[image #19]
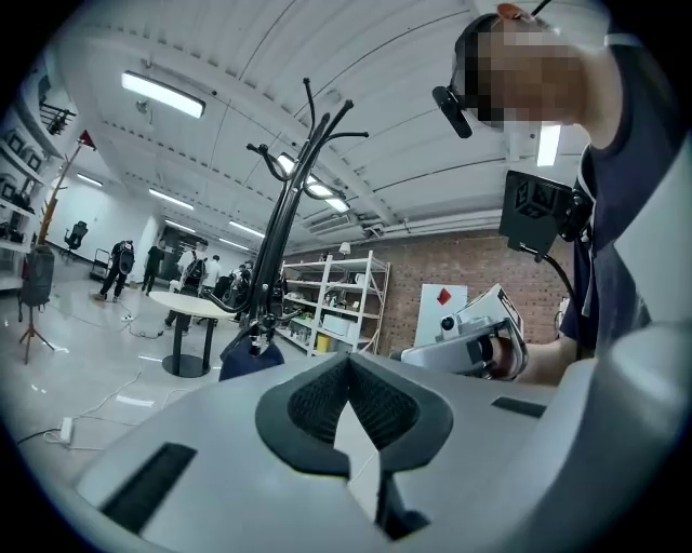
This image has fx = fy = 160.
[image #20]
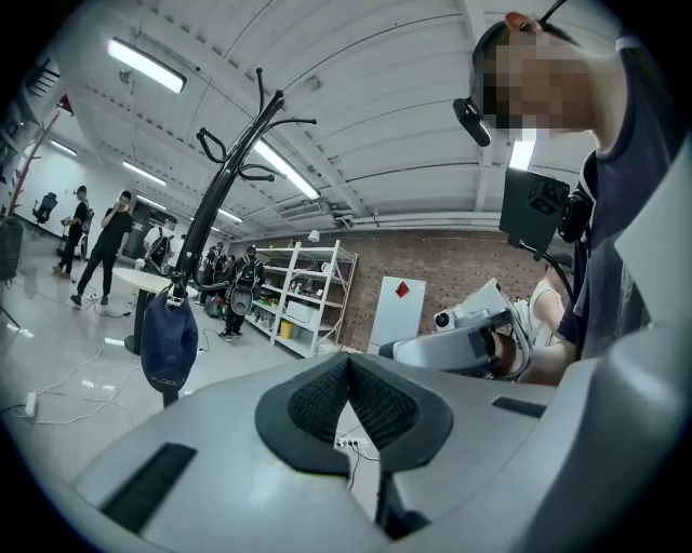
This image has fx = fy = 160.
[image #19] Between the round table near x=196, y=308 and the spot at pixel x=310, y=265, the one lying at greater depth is the spot at pixel x=310, y=265.
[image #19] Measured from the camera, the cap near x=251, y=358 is 0.22 m away.
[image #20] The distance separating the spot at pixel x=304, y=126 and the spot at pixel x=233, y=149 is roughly 1.78 m.
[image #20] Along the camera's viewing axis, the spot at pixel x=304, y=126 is 1.49 m out.
